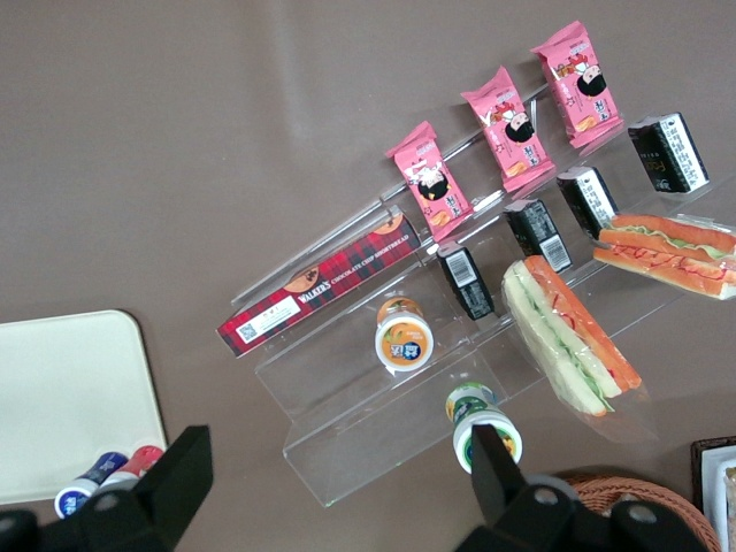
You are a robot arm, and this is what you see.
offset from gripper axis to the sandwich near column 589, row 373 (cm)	right by 18.0, down by 4.8
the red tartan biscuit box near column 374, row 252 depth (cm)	46.1
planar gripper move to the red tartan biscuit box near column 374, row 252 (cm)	right by 0.9, up by 3.9
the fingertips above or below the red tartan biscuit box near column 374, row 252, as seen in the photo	below
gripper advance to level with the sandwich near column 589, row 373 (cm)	19.1
